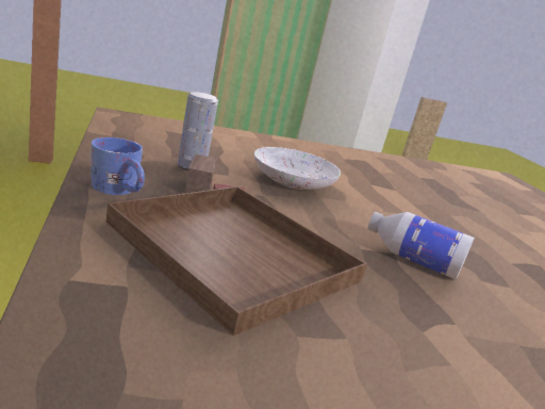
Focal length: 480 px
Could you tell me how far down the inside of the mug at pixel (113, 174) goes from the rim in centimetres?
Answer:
6.2
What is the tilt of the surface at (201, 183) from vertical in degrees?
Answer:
0
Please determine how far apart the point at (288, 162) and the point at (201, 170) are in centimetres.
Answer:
28.4
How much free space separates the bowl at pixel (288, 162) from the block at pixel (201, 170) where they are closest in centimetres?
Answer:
9.0
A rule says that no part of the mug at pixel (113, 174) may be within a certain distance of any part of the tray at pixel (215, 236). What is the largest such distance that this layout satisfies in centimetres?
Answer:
3.1
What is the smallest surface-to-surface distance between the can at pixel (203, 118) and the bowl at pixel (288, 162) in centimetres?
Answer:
8.5
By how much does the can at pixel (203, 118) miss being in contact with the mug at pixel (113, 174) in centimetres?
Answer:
12.4
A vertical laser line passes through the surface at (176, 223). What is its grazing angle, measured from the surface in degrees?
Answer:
90
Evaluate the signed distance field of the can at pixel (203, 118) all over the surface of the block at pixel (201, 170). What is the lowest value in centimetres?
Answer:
3.3
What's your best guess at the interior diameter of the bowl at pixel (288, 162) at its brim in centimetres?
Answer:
16.6
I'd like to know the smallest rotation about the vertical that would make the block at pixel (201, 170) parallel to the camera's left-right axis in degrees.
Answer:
88
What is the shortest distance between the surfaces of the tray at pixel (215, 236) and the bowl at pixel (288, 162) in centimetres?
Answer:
10.2
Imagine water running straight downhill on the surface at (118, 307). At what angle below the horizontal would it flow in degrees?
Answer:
0
